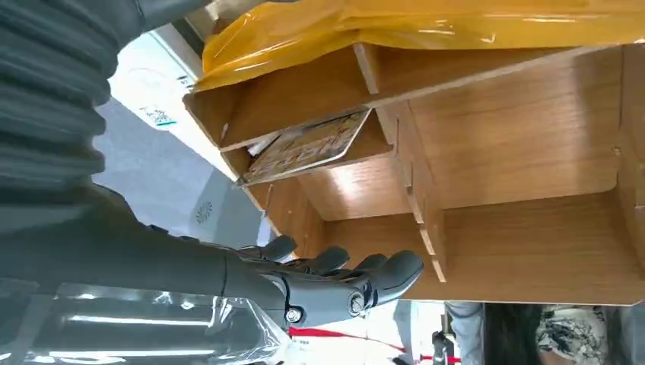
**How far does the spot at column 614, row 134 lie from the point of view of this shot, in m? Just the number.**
0.162

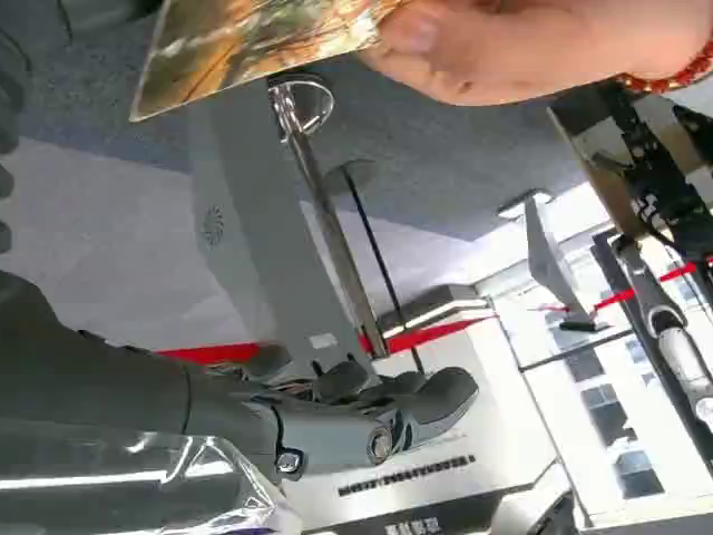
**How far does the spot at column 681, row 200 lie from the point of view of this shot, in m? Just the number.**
1.581

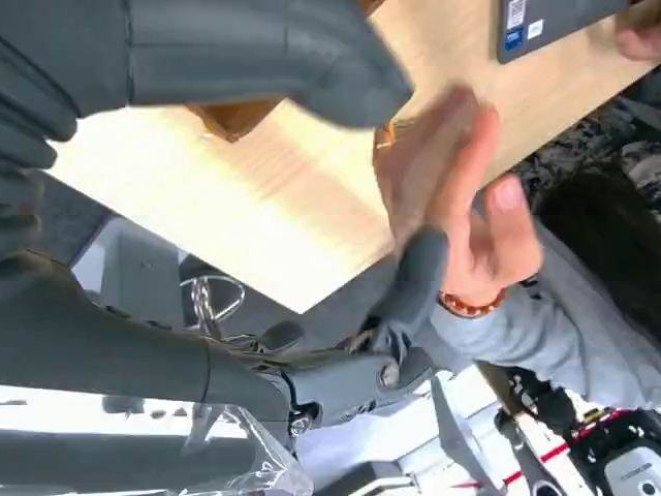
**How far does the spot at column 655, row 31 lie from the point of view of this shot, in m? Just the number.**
0.468

